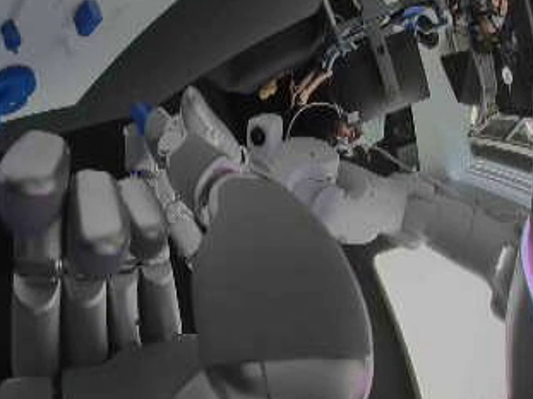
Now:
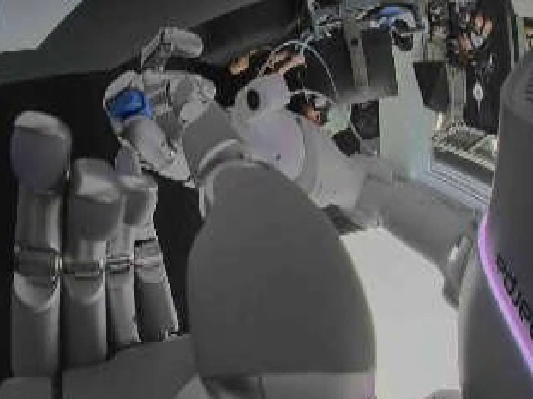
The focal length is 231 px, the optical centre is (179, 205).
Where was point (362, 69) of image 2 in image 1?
[391, 76]
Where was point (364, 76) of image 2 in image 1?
[394, 82]
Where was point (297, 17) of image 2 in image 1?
[321, 36]
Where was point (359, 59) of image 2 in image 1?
[386, 66]
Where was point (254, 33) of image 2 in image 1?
[280, 58]
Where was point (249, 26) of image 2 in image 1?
[275, 51]
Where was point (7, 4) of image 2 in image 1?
[46, 70]
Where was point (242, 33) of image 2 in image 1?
[269, 59]
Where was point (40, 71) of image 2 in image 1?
[79, 123]
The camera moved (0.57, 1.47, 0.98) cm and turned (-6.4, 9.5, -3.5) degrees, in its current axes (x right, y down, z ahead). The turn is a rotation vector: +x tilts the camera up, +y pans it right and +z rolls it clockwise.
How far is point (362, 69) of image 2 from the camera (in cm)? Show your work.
In image 1: (391, 76)
Lens distortion: too large to triangulate
Depth ≈ 85.7 cm
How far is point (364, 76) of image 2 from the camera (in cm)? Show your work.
In image 1: (394, 82)
Lens distortion: too large to triangulate
Depth ≈ 86.2 cm
